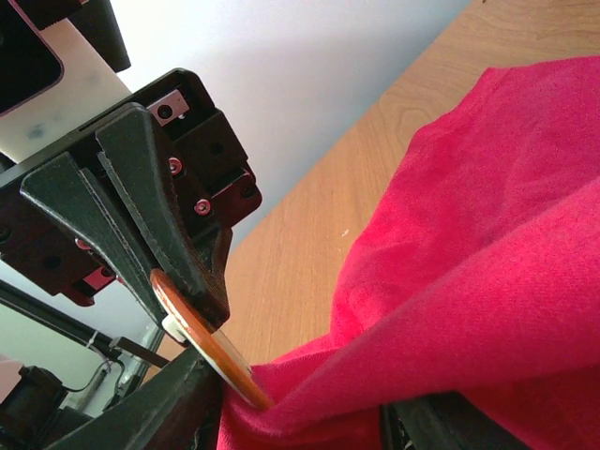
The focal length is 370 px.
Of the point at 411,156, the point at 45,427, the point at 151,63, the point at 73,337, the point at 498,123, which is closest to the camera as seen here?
the point at 498,123

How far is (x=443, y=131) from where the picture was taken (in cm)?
23.8

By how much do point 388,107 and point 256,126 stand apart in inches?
9.12

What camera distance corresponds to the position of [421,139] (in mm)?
255

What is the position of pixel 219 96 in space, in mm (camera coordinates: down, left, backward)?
(-186, 117, -535)

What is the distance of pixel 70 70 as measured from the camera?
0.132m

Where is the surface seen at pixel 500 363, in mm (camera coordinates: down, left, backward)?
(26, -37, -66)

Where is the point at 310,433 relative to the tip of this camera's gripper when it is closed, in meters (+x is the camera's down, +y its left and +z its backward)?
(0.013, -0.001, 0.017)

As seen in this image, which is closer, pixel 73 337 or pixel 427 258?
pixel 427 258

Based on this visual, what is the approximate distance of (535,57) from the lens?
22.1 centimetres

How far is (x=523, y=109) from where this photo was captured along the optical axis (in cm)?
18.7

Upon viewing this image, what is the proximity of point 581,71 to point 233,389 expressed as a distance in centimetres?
20.5

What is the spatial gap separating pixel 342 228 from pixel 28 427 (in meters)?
0.437

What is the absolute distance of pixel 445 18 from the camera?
46.7 cm

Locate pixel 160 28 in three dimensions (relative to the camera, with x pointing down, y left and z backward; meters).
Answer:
(-0.264, 0.188, -0.493)

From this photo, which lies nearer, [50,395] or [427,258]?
[427,258]

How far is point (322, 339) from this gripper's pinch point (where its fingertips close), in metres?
0.128

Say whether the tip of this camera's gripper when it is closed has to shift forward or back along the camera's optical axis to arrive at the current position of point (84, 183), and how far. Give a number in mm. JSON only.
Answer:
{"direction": "forward", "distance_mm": 21}

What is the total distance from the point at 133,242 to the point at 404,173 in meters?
0.183

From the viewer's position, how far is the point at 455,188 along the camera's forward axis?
0.194 metres

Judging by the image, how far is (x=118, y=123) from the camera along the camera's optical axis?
0.419 feet

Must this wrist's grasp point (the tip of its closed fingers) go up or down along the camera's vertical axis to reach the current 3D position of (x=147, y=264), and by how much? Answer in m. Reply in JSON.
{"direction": "up", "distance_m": 0.022}

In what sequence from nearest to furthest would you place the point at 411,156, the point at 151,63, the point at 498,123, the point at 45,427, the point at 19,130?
the point at 19,130
the point at 498,123
the point at 411,156
the point at 45,427
the point at 151,63

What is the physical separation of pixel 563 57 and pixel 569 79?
3.5 centimetres

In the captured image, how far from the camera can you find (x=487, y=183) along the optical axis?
0.582ft

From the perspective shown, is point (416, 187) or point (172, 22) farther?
point (172, 22)
